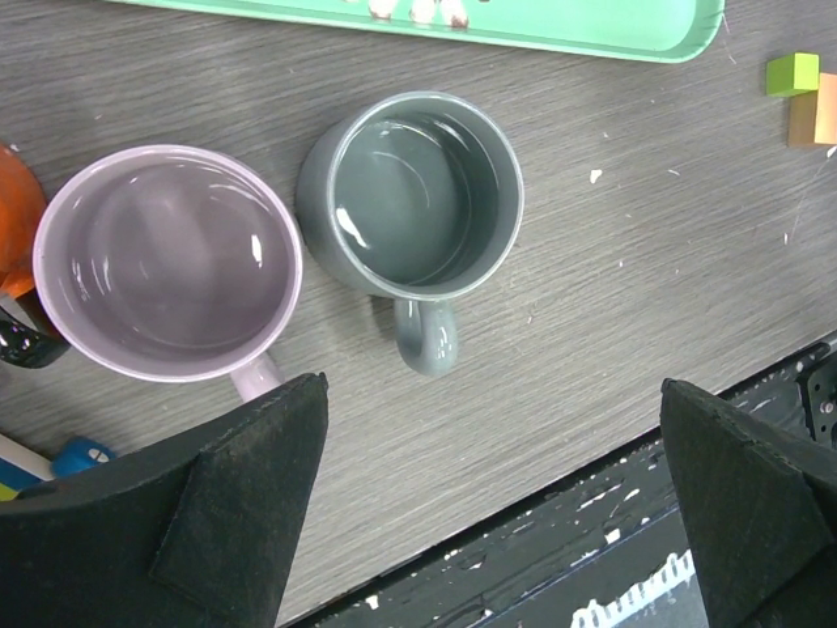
[request] left or right for the upright grey mug at (412, 196)
[reply] Left.
[request] how far do the fingers have to go forward to get to the upright grey mug at (412, 196)
Use metres. A rough figure will do.
[reply] Around 0.18m.
[request] The gripper needs to line up with the upright pink mug at (168, 262); what side-to-side move does that take in metres? A rough figure will do.
[reply] 0.17m to the left.
[request] How far is it, along the gripper's heading, from the fingertips to the upright pink mug at (168, 262) in metres? A rough figure will do.
[reply] Around 0.12m.
